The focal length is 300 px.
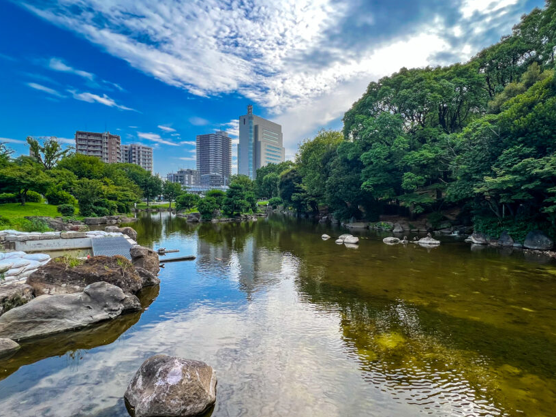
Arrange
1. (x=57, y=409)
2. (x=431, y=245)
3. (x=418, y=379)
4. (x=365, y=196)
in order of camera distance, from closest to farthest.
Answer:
(x=57, y=409) → (x=418, y=379) → (x=431, y=245) → (x=365, y=196)

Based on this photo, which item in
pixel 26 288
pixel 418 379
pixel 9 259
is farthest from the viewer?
pixel 9 259

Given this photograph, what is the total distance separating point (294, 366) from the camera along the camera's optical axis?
632 centimetres

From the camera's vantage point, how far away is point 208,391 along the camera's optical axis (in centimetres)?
503

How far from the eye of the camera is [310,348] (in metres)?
7.16

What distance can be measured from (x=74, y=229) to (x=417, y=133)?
34720 millimetres

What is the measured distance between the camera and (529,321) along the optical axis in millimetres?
8867

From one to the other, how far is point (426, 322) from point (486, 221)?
20273 millimetres

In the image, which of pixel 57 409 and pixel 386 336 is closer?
pixel 57 409

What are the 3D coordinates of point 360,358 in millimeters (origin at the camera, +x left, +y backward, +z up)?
(-1877, -6803, -3469)

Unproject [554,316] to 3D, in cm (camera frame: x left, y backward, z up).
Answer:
(-832, -925, -328)

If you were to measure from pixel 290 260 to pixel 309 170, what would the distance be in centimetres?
3340

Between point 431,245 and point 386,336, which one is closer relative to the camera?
point 386,336

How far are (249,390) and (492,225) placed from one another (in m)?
25.4

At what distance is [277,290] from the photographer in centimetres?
1172

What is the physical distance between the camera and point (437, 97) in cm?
3044

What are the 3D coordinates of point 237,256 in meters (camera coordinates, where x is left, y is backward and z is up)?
(2.60, -18.41, -3.07)

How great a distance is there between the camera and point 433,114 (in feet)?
116

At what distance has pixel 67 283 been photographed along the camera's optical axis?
8782mm

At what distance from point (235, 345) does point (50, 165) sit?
4948cm

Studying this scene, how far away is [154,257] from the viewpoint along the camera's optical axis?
13.3 m

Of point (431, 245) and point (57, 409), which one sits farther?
point (431, 245)

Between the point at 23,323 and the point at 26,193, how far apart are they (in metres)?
31.8
